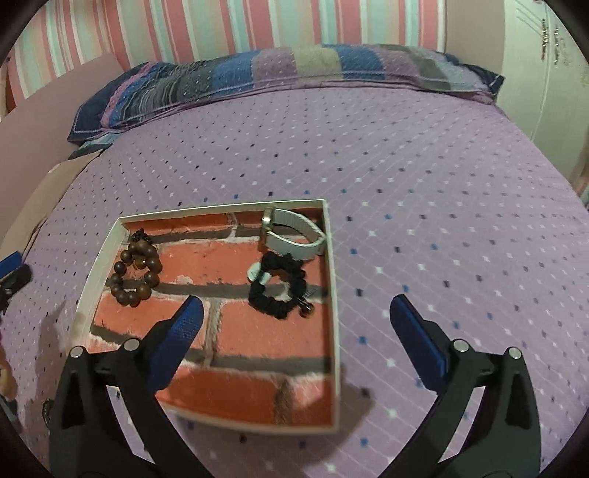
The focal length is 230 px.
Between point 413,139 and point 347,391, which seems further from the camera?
point 413,139

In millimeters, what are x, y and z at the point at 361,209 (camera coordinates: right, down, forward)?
(90, -33, 295)

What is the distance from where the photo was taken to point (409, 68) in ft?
2.09

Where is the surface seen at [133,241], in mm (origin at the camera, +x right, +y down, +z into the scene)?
(-238, 11, 276)

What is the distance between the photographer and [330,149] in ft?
1.29

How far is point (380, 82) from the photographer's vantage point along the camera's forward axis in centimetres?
66.7

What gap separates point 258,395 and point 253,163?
351 mm

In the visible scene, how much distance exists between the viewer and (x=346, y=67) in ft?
2.15

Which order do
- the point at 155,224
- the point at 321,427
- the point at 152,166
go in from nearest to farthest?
the point at 321,427 < the point at 155,224 < the point at 152,166

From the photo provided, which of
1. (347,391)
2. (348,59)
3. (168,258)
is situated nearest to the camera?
(347,391)

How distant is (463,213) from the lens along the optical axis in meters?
0.27

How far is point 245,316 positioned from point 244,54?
1.17 meters

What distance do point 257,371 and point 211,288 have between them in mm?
106

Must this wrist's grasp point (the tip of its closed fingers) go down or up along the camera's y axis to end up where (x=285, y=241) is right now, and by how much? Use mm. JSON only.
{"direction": "up", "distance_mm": 29}

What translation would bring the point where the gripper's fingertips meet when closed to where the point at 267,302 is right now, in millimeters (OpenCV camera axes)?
(-27, 30, 84)

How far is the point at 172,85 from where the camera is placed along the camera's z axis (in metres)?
0.72

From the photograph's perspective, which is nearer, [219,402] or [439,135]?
[219,402]

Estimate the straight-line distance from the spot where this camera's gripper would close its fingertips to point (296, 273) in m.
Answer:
0.09

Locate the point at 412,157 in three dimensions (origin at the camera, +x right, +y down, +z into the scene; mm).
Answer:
(219, -140, 361)

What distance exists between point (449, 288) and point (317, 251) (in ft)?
0.52

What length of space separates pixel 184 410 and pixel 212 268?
16.9 centimetres

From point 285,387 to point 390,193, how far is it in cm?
28.2

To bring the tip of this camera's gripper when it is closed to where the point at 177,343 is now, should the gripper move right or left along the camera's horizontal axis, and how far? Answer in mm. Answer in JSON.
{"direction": "left", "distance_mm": 51}

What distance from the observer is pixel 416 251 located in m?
0.24

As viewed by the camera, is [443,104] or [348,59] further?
[348,59]

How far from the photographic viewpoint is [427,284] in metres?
0.22

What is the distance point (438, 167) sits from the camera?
33.9 cm
